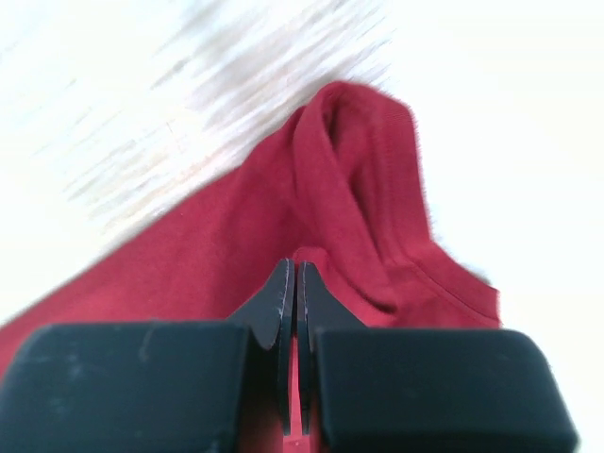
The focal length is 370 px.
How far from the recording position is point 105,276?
10.02 inches

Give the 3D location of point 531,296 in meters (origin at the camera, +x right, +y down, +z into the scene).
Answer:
(0.150, 0.046, 0.240)

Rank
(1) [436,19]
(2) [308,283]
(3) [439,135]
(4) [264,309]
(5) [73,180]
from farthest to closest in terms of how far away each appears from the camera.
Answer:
(5) [73,180]
(3) [439,135]
(1) [436,19]
(2) [308,283]
(4) [264,309]

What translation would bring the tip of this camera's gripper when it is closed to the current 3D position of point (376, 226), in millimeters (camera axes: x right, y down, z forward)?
(43, -18, 58)

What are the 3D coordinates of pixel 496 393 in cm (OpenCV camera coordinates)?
(1.7, 1.4, 3.1)

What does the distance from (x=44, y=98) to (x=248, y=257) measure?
15.4 cm

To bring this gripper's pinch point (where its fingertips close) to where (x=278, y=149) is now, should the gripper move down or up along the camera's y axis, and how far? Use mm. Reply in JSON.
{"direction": "up", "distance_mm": 61}

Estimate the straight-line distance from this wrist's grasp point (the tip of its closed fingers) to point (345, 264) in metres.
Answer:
0.07

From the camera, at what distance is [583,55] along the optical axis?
0.19 metres

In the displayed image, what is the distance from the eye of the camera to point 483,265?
0.770 feet

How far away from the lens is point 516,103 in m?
0.20

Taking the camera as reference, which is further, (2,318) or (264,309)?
(2,318)

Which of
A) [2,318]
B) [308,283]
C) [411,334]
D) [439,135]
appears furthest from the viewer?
[2,318]

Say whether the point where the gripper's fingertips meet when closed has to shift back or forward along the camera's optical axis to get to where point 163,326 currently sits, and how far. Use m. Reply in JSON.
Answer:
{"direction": "back", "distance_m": 0.114}

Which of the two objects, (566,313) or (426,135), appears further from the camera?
(566,313)

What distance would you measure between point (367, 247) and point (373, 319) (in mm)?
52

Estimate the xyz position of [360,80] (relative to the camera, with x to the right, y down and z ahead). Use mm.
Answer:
(31, -79, 200)

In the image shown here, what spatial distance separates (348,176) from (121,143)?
0.14 m

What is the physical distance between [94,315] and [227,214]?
0.418 feet

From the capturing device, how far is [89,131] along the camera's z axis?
22.2 centimetres

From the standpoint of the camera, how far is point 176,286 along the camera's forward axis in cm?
25.1

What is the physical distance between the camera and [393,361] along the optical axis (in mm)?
33

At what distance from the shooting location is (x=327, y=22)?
0.19 meters

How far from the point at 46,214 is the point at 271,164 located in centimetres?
15.9

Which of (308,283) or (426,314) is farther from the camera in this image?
(426,314)

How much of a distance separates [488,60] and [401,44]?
4.6cm

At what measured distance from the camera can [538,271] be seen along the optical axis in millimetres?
233
